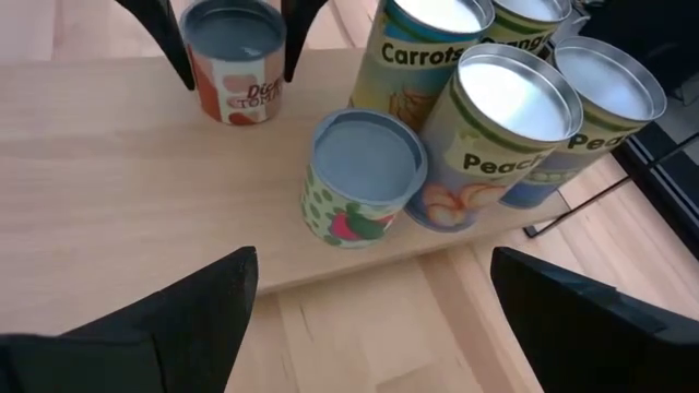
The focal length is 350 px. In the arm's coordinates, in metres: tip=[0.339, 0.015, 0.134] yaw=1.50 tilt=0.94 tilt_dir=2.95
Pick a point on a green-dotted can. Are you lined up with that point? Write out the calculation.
Green-dotted can: pixel (362, 181)
Going straight down, the gripper lands at: (326, 343)
Gap right in the picture ~ 0.004 m
Gap up in the picture ~ 0.063 m
Picture right, in the arm's axes = (cos(yaw), sin(yaw)) = (cos(1.50), sin(1.50)) = (0.071, 0.997)
Picture up, in the arm's axes = (-sin(yaw), cos(yaw)) = (-0.997, 0.071)
Move = gap right * picture right + gap up * picture up = 0.004 * (0.071, 0.997) + 0.063 * (-0.997, 0.071) = (-0.063, 0.008) m
Target = tip + move = (0.339, 0.015) + (-0.063, 0.008) = (0.276, 0.023) m
Length of the move = sqrt((-0.063)**2 + 0.008**2) = 0.064 m
Lined up (within 0.02 m)? 0.064 >= 0.02, so no
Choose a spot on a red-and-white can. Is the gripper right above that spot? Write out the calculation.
Red-and-white can: pixel (232, 60)
Going straight down, the gripper lands at: (326, 343)
Gap right in the picture ~ -0.074 m
Gap up in the picture ~ 0.133 m
Picture right, in the arm's axes = (cos(yaw), sin(yaw)) = (cos(1.50), sin(1.50)) = (0.071, 0.997)
Picture up, in the arm's axes = (-sin(yaw), cos(yaw)) = (-0.997, 0.071)
Move = gap right * picture right + gap up * picture up = -0.074 * (0.071, 0.997) + 0.133 * (-0.997, 0.071) = (-0.138, -0.064) m
Target = tip + move = (0.339, 0.015) + (-0.138, -0.064) = (0.201, -0.049) m
Length of the move = sqrt((-0.138)**2 + (-0.064)**2) = 0.152 m
Lined up (within 0.02 m)? 0.152 >= 0.02, so no
